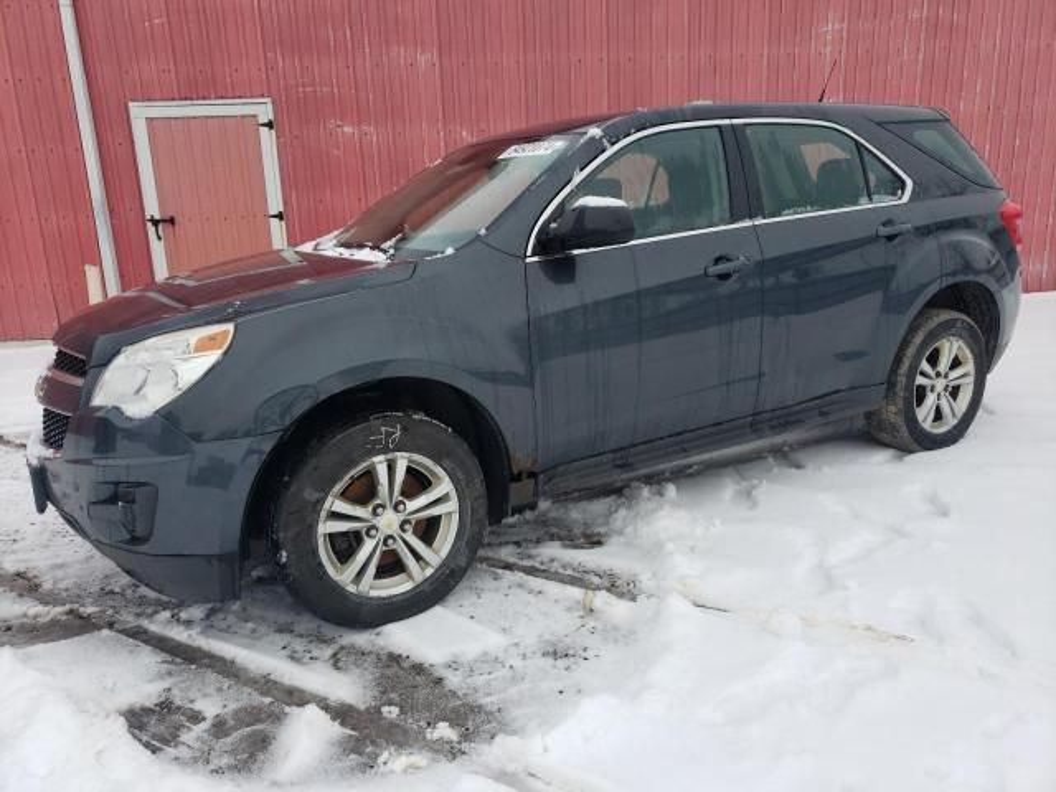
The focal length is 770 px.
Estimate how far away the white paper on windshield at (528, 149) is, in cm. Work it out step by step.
Edge pixels: (502, 152), (564, 147)
Physical size ~ 25.6 cm
Size in pixels = sqrt((564 - 502)**2 + (152 - 147)**2) = 62 px
Distance from the camera = focal length * physical size / size in pixels = 770 * 25.6 / 62 = 317.9 cm
